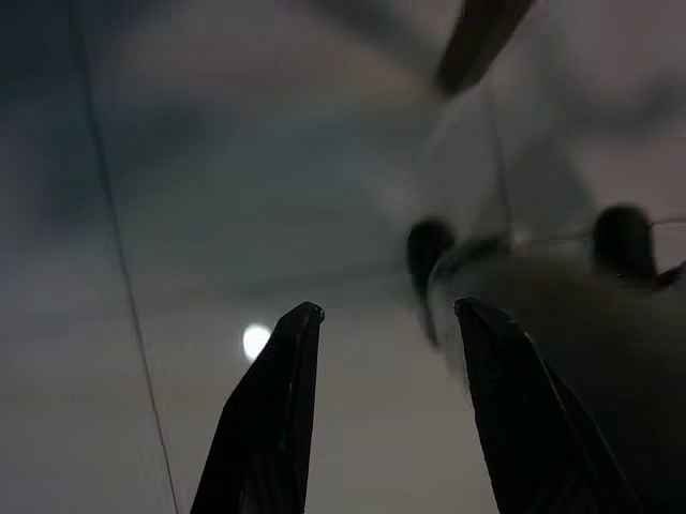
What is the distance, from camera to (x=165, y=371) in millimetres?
659

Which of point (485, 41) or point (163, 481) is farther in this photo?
point (163, 481)

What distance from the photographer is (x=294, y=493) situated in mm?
71

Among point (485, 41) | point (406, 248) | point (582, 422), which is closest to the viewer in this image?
point (582, 422)

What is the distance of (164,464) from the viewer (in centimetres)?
66.7

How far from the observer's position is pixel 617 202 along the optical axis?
63.1cm

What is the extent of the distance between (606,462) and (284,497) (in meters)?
0.049

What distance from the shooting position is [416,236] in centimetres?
62.2

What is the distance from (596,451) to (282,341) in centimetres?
5.6

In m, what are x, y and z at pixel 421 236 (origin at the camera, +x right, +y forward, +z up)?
(0.106, 0.620, 0.027)

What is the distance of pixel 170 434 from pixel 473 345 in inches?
27.03

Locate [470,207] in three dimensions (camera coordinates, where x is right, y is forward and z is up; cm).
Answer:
(17.6, 62.7, 6.8)

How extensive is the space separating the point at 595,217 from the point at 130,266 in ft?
2.295

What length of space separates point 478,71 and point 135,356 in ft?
2.036

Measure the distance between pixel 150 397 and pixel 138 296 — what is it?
156 mm

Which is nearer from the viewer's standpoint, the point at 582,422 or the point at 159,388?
the point at 582,422

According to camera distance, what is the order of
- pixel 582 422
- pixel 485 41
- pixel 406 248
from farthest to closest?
pixel 406 248
pixel 485 41
pixel 582 422

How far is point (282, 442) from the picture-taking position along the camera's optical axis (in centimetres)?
6.9

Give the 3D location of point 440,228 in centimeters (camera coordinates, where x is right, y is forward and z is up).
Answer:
(13.1, 62.0, 3.7)

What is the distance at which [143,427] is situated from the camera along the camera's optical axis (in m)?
0.666

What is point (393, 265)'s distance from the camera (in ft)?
2.052

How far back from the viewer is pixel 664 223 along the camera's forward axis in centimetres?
64.2
